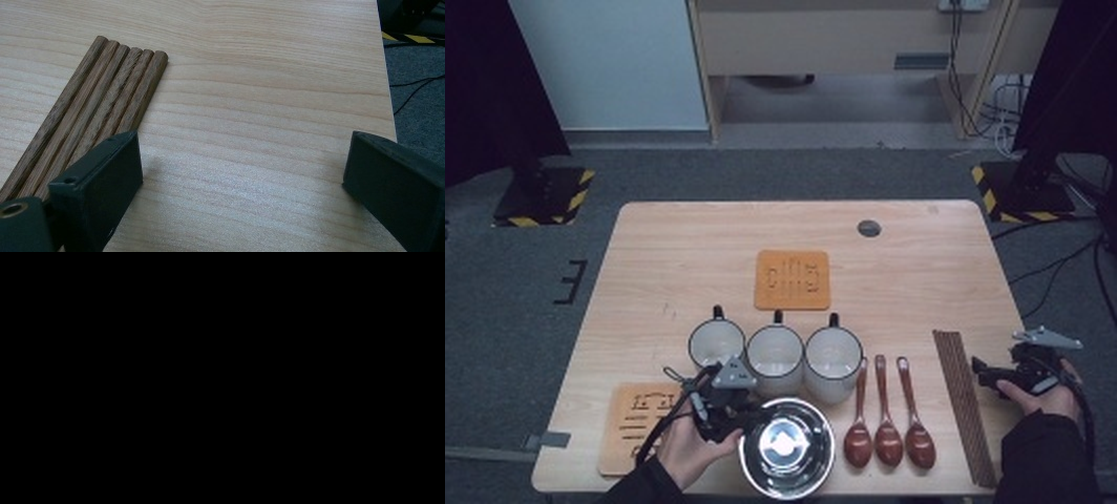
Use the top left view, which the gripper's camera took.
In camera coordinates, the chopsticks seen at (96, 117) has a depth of 10.6 cm.
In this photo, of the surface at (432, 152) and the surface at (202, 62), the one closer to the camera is the surface at (202, 62).
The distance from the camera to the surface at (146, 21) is 14.6 cm.
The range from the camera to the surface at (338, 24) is 14.4 cm.
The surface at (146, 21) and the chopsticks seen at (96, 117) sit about 7.6 cm from each other.
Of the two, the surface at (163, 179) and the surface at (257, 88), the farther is the surface at (257, 88).
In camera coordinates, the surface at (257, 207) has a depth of 9.4 cm.
